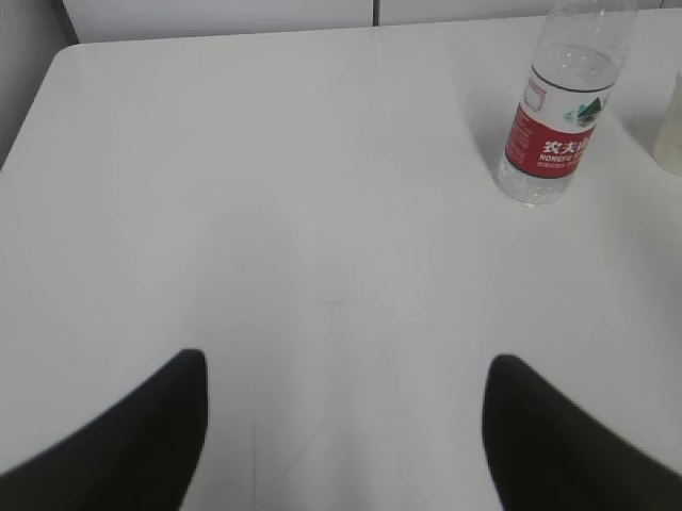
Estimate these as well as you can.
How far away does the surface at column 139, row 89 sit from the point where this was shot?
Approximately 558 mm.
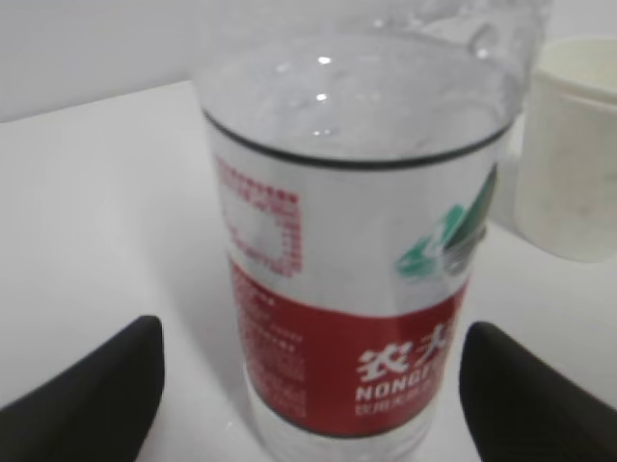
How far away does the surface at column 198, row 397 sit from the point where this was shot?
Approximately 182 mm.
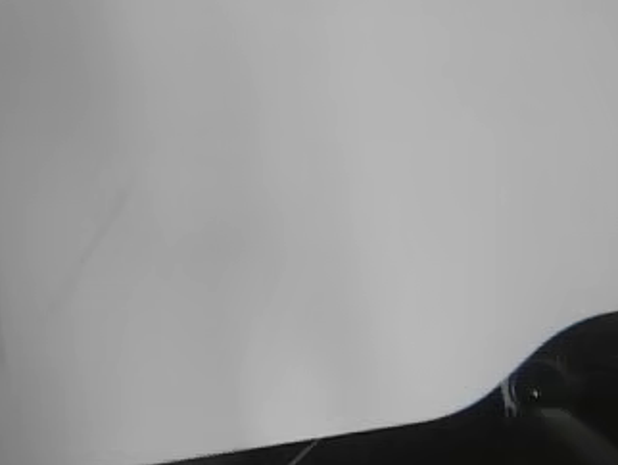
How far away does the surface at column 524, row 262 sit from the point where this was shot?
Approximately 317 mm.
